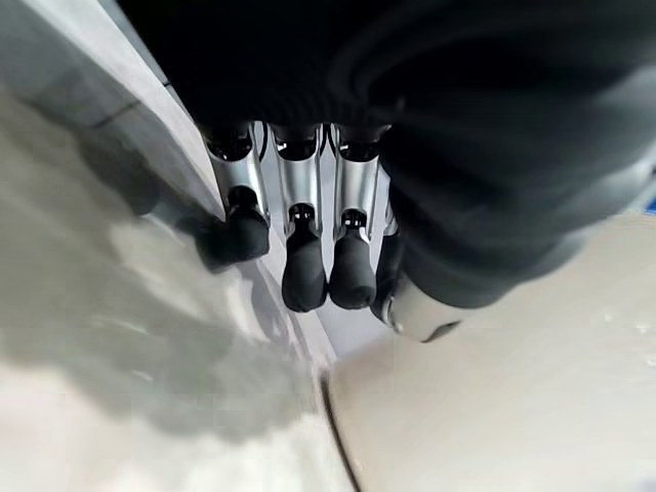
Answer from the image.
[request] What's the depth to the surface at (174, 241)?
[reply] 10.0 centimeters
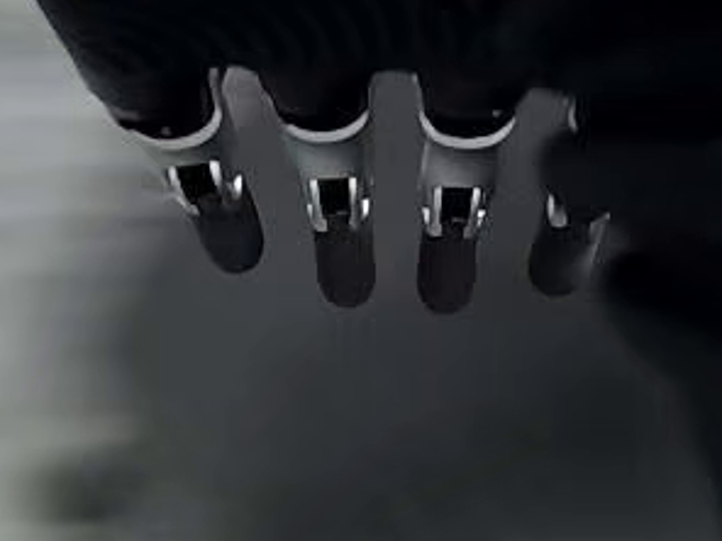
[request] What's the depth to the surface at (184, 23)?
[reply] 8.3 centimeters
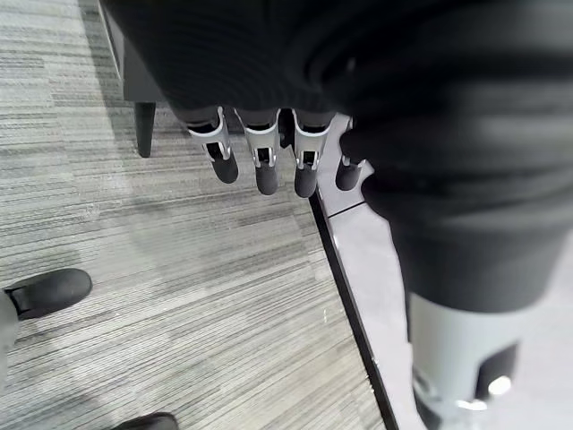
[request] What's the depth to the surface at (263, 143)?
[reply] 15.3 centimeters
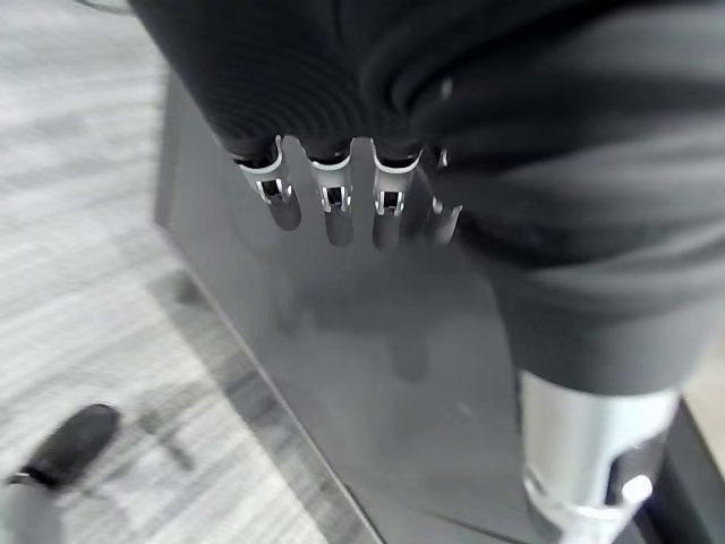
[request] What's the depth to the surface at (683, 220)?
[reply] 5.2 centimeters
